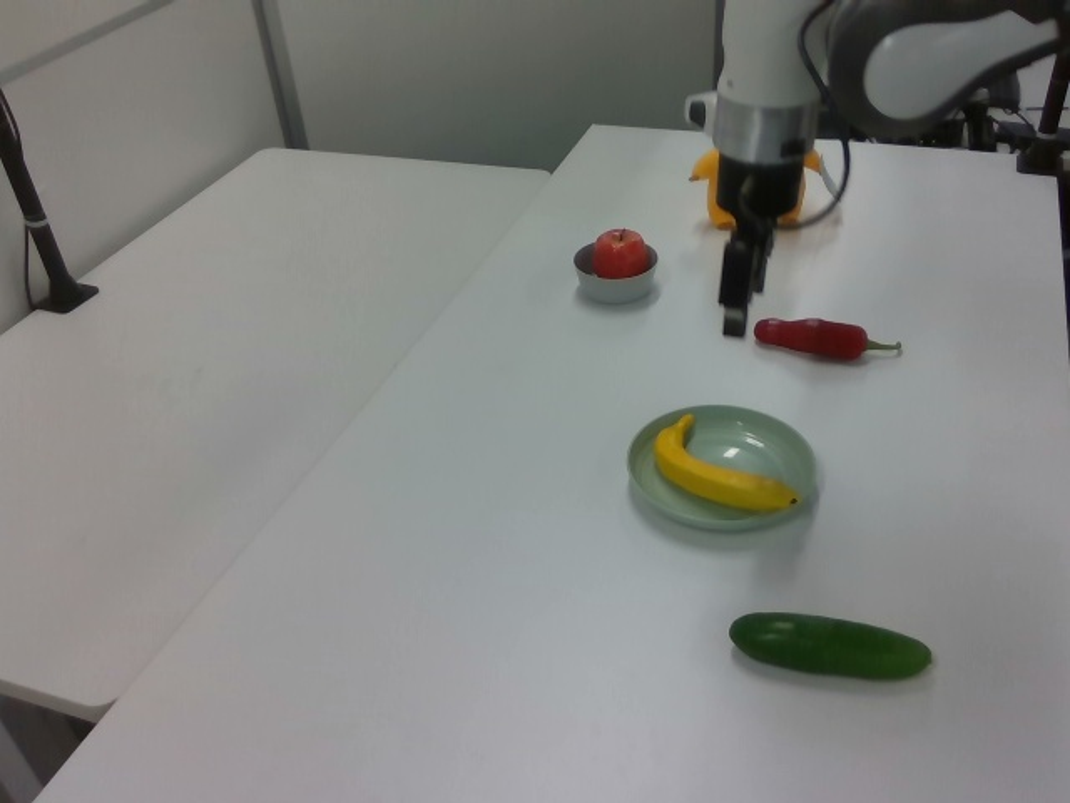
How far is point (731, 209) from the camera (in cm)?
91.6
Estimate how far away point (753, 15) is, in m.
0.81
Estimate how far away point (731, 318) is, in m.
0.95
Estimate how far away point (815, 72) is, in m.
0.84
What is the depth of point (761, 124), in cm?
85.3
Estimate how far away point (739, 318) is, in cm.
94.8
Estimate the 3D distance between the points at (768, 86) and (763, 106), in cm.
1.9
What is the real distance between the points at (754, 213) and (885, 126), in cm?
16.2
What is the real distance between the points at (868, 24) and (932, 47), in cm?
4.8
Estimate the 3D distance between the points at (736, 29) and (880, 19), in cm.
13.0
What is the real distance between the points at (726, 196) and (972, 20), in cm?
25.3
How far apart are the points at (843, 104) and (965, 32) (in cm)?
9.4
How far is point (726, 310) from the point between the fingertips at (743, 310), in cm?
5.6
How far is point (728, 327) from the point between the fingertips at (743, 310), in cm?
5.8
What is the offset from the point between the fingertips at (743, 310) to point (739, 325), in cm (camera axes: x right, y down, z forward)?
-1.4, 1.9, -5.3
